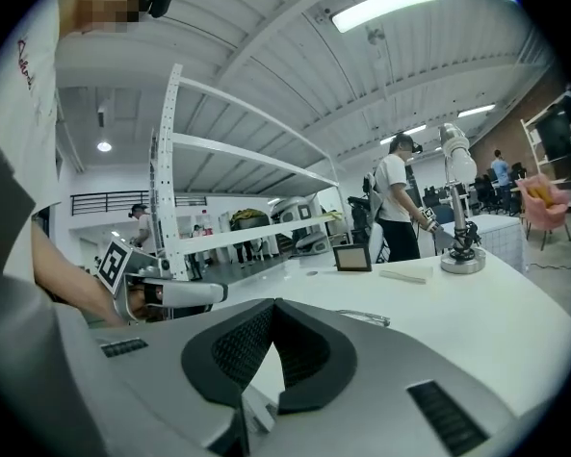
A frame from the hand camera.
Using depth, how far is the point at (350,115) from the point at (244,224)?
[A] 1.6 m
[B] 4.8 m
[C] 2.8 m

[C]

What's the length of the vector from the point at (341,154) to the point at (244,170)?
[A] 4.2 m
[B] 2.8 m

[A]

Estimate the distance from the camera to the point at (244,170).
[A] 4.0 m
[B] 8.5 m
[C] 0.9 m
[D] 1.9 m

[C]

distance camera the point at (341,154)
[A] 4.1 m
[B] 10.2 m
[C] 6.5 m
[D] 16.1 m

[A]

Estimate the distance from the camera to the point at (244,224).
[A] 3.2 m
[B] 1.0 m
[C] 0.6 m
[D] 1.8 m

[B]

